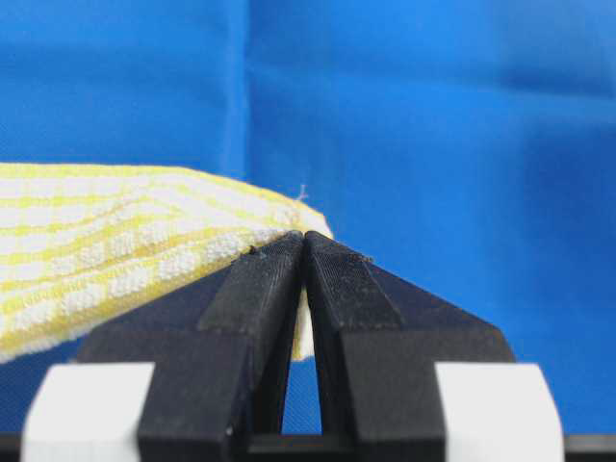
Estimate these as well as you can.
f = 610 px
Question: Work out whether the surface at 603,162 or the surface at 171,278 is the more distant one.
Answer: surface at 603,162

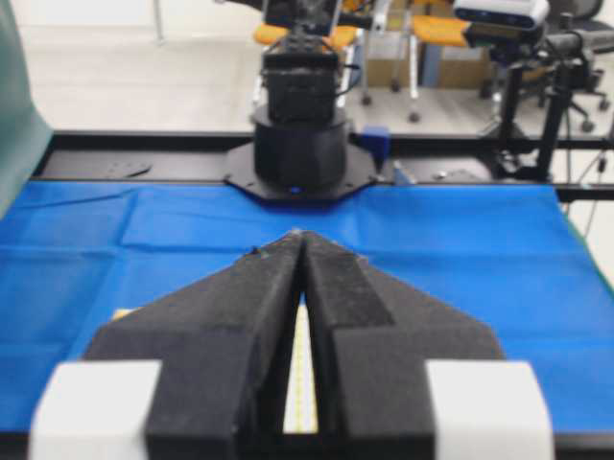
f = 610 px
Question: Work out whether the towel at 299,384 or the surface at 158,121 is the more distant one.
Answer: surface at 158,121

